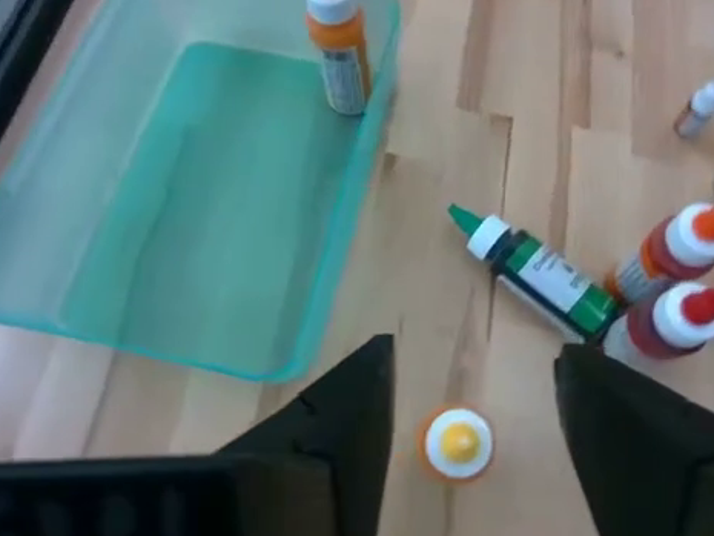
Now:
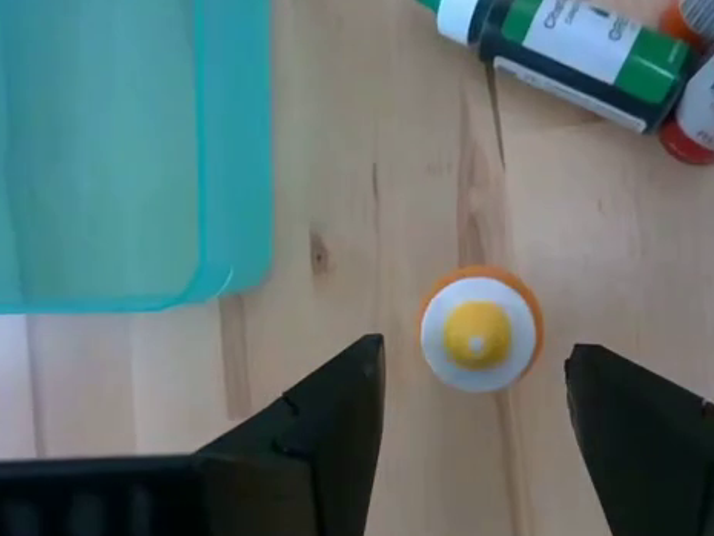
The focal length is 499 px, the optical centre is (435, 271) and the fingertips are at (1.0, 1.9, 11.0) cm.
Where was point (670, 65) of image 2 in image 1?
[603, 310]
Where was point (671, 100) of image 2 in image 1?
[601, 331]
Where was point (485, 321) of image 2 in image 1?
[467, 434]
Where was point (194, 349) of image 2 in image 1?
[233, 415]
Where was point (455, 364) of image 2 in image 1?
[445, 452]
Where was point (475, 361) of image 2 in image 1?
[459, 452]
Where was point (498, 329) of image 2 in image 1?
[474, 438]
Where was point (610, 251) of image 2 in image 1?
[547, 419]
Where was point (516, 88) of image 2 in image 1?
[508, 295]
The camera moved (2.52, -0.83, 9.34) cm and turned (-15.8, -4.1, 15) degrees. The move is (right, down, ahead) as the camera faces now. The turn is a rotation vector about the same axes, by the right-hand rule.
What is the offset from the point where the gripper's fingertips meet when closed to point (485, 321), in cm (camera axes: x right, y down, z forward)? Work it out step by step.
Match in image 1: (467, 434)
Lens distortion: small
Corrected for the turn = (467, 434) rotated by (15.8, 4.1, -15) degrees = (523, 276)
Disparity in y = 276 − 321 = -45 px
Pixels from centre = 276 − 271 = 5 px
Depth = (focal length × move down − pixels from centre × move ahead) ÷ disparity = (499 × (-0.83) − 5 × 9.34) ÷ (-45) = (-414.17 − 46.7) ÷ (-45) = -460.87 ÷ (-45) = 10.2 cm
Right of the camera = (x − centre x) × depth ÷ focal length = (485 − 435) × 10.2 ÷ 499 = 1.0 cm
Down from the camera = (y − centre y) × depth ÷ focal length = (321 − 271) × 10.2 ÷ 499 = 1.0 cm
From the fingertips = (right, down, depth) − fingertips = (1.0, 1.0, 10.2) − (1.0, 1.9, 11.0) = (0.0, -0.9, -0.8) cm
Between the fingers? maybe
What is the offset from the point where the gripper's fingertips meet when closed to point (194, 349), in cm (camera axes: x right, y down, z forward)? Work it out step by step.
Match in image 1: (233, 415)
Lens distortion: small
Corrected for the turn = (233, 415) rotated by (15.8, 4.1, -15) degrees = (306, 312)
Disparity in x = 306 − 194 = 112 px
Pixels from centre = 306 − 435 = -129 px
Depth = (focal length × move right − pixels from centre × move ahead) ÷ disparity = (499 × 2.52 − (-129) × 9.34) ÷ 112 = (1257.48 − (-1204.86)) ÷ 112 = 2462.34 ÷ 112 = 22.0 cm
Right of the camera = (x − centre x) × depth ÷ focal length = (194 − 435) × 22.0 ÷ 499 = -10.6 cm
Down from the camera = (y − centre y) × depth ÷ focal length = (349 − 271) × 22.0 ÷ 499 = 3.4 cm
From the fingertips = (right, down, depth) − fingertips = (-10.6, 3.4, 22.0) − (1.0, 1.9, 11.0) = (-11.6, 1.5, 11.0) cm
Between the fingers? no
